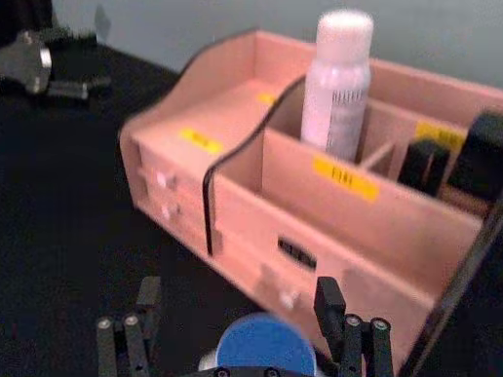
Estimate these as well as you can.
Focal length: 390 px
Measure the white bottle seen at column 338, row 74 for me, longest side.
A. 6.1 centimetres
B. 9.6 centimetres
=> B
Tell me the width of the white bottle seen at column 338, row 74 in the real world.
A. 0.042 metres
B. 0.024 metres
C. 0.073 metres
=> A
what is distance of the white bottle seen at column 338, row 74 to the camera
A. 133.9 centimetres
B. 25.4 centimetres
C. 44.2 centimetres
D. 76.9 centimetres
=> B
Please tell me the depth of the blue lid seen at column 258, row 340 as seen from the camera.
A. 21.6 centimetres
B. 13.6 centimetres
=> A
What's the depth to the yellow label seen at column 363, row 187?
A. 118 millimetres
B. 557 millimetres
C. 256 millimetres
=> C
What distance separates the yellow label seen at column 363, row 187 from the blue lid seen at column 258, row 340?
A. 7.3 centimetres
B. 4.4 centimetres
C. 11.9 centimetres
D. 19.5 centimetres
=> C
